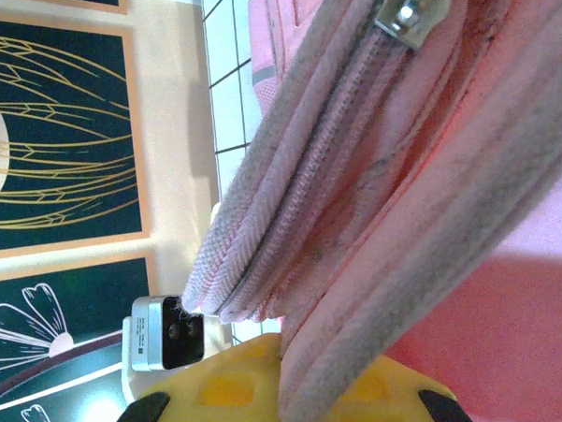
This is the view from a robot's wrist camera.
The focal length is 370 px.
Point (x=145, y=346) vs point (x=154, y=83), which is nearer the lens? point (x=145, y=346)
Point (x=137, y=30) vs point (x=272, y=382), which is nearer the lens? point (x=272, y=382)
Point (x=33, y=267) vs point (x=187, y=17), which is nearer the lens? point (x=33, y=267)
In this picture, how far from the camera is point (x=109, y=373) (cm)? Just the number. 58
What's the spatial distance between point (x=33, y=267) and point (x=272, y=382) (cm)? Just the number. 58
